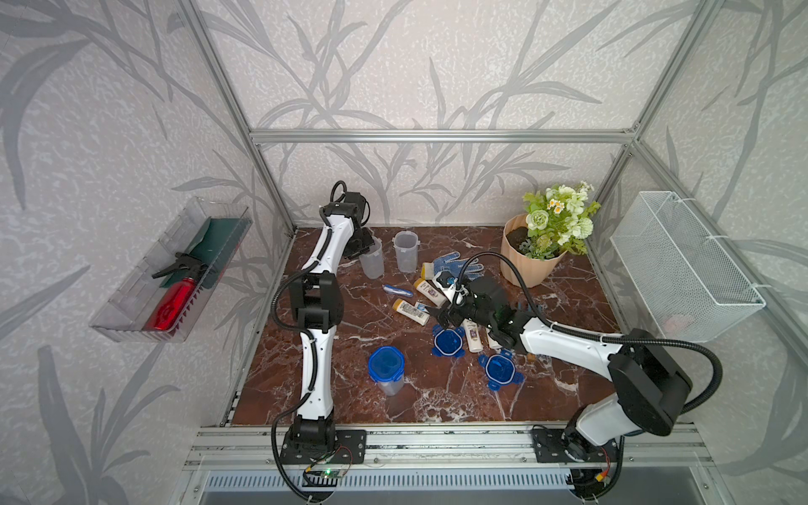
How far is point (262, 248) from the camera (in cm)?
108.2
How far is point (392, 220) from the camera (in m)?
1.257
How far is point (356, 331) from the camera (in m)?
0.952
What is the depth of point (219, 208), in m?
0.878
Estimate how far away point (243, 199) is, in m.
0.973
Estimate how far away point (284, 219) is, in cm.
117.3
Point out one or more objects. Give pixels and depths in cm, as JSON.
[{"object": "green mat in tray", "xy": [216, 239], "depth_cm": 77.7}, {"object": "red spray bottle", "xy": [189, 267], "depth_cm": 66.1}]
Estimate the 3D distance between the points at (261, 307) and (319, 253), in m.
0.561
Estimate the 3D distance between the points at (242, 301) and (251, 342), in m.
0.134
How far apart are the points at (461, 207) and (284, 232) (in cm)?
71.8
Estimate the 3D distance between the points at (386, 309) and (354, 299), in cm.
11.6
